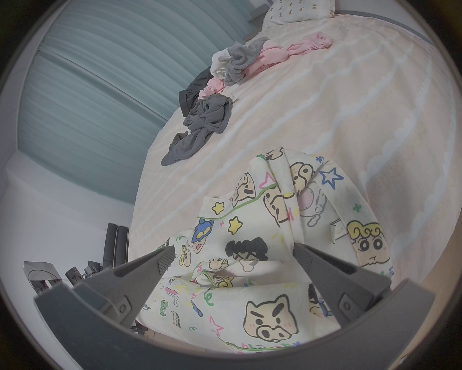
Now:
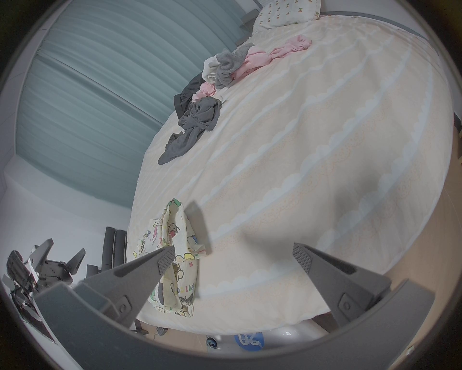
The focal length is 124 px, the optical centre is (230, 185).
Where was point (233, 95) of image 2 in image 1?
[246, 94]
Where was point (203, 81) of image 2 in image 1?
[212, 76]
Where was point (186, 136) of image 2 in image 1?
[192, 138]
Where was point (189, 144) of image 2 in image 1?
[196, 147]
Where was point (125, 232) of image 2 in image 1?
[127, 230]
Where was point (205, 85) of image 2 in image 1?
[213, 81]
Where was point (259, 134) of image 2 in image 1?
[283, 144]
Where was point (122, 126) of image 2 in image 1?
[125, 121]
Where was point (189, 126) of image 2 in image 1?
[196, 127]
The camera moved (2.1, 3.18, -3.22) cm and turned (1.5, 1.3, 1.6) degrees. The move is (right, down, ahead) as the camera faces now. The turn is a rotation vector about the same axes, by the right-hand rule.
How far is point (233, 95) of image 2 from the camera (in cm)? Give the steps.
Match in image 1: (246, 94)
Lens distortion: too large to triangulate
Depth ≈ 32.5 cm
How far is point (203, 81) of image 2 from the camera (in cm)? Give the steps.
Match in image 1: (212, 76)
Lens distortion: too large to triangulate
Depth ≈ 48.2 cm
